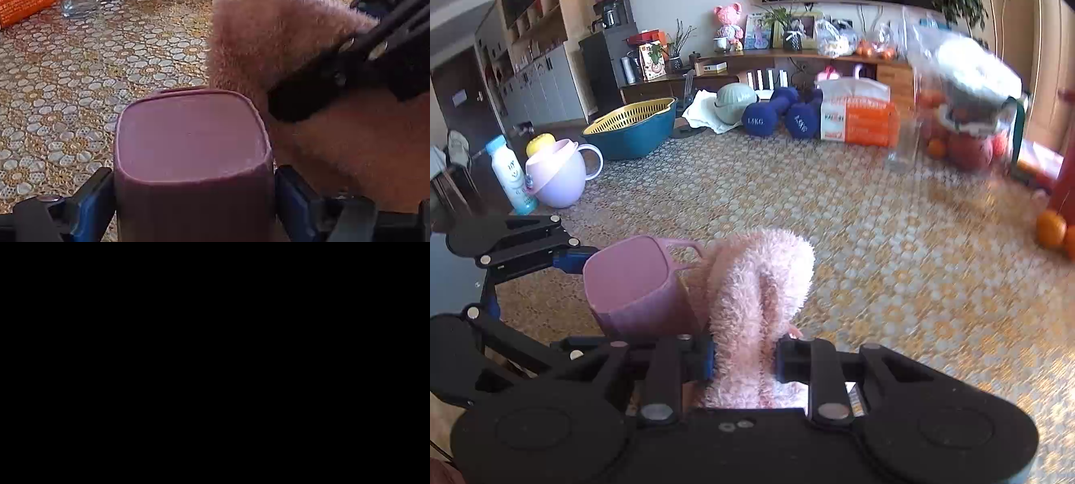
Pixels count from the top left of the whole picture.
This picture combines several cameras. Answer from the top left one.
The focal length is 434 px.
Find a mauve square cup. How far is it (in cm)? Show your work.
Position in the image: (193, 161)
Edges: (116, 196), (273, 191)
Size in the image = √((273 − 116)² + (196 − 191)²) = 157 px
Real size ≈ 4.6 cm
Distance = focal length × real size ÷ size in the image = 434 × 4.6 ÷ 157 = 12.7 cm
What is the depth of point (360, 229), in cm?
8.2
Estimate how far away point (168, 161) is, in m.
0.123
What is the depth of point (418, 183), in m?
0.158
